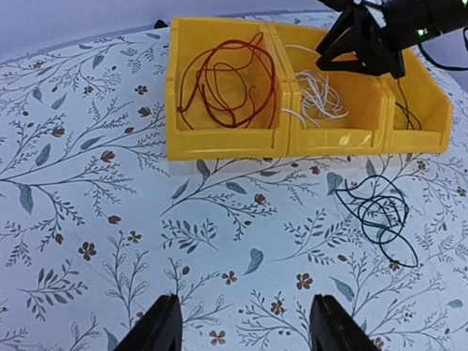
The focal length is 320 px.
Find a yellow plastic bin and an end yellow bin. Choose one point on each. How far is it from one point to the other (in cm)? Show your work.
Yellow plastic bin: pixel (205, 141), depth ~ 30.3 cm
End yellow bin: pixel (430, 105), depth ~ 39.8 cm
Offset in the image plane ~ 30.4 cm
Depth offset = 39.8 - 30.3 = 9.5 cm
Distance = sqrt(offset in the image plane**2 + depth offset**2) = sqrt(30.4**2 + 9.5**2) = 31.8 cm
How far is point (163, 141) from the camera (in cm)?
34.2
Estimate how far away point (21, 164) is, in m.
0.29
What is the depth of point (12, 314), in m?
0.20
